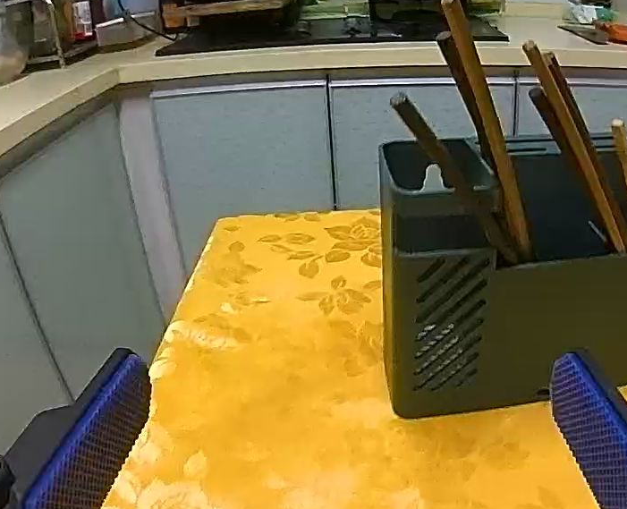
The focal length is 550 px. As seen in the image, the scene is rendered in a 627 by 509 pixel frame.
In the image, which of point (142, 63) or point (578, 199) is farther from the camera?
point (142, 63)

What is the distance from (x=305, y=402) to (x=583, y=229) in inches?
8.59

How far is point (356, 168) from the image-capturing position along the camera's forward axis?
1094 millimetres

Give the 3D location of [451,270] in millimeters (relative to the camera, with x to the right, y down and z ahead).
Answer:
(74, 9, 290)

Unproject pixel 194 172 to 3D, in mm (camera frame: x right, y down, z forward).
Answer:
(-251, -170, 1137)

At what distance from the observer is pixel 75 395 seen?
35.75 inches

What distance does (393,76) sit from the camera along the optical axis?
0.99m

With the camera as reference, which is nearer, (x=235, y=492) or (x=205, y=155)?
(x=235, y=492)

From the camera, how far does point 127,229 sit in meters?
1.15

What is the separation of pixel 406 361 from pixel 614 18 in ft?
4.38

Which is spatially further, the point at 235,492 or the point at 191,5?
the point at 191,5

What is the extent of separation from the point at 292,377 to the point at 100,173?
0.79 m

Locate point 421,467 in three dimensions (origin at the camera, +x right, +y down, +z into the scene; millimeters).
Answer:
(64, 130, 313)

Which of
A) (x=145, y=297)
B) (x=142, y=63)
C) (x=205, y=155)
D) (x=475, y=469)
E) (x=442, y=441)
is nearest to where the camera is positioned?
(x=475, y=469)

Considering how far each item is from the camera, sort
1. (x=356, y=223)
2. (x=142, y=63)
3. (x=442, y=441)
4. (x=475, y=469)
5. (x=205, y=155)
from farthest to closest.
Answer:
1. (x=205, y=155)
2. (x=142, y=63)
3. (x=356, y=223)
4. (x=442, y=441)
5. (x=475, y=469)

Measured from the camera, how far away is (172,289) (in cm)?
130.4

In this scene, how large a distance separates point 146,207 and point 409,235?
1007mm

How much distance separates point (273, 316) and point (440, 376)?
174 millimetres

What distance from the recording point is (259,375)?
1.310ft

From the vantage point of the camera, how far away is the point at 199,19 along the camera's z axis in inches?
51.29

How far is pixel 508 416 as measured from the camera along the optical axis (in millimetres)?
339

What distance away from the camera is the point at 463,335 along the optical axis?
31.5 cm

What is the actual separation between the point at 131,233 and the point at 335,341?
87.1 cm
